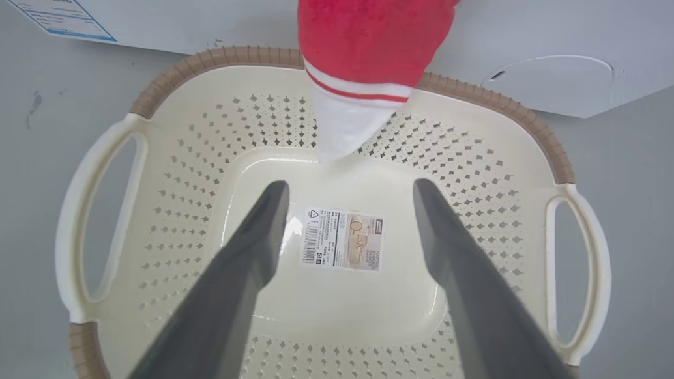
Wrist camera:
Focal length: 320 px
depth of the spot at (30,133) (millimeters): 337
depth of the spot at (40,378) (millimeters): 308
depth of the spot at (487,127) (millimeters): 238
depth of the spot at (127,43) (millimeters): 320
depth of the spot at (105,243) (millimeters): 330
